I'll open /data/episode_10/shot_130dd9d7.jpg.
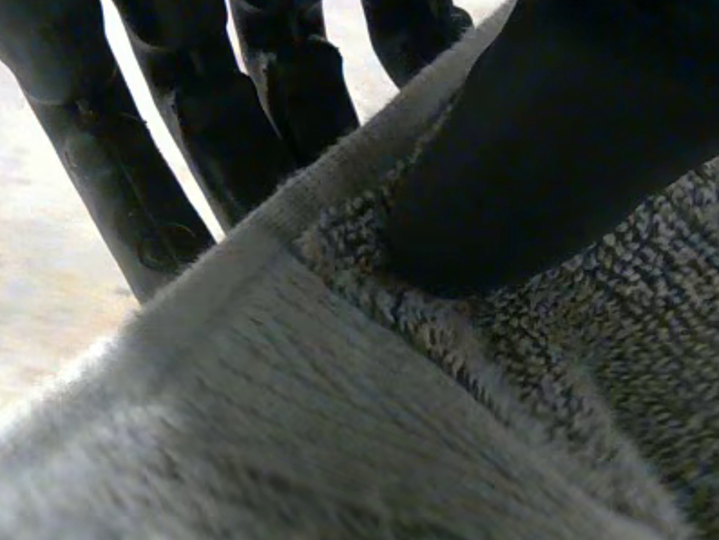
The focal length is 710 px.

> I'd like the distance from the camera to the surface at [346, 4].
~32.3 inches
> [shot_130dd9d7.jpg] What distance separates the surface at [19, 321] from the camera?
~28.7 inches
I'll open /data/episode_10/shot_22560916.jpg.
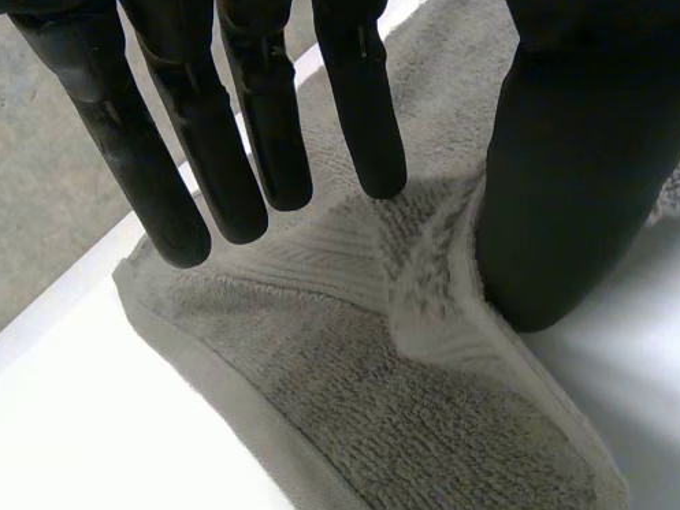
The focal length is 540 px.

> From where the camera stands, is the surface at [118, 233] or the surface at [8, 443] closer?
the surface at [8, 443]
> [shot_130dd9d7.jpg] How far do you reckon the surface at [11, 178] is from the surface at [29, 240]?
~2.8 inches
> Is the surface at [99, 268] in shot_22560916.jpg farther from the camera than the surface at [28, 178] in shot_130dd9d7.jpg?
nope
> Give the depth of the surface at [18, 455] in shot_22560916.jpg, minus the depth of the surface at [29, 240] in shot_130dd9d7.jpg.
-16.5 inches
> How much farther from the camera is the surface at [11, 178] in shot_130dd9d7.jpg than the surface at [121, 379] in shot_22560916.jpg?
17.7 inches
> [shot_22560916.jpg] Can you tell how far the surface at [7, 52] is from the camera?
~21.6 inches
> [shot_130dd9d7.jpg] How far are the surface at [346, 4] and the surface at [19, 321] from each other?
~19.4 inches
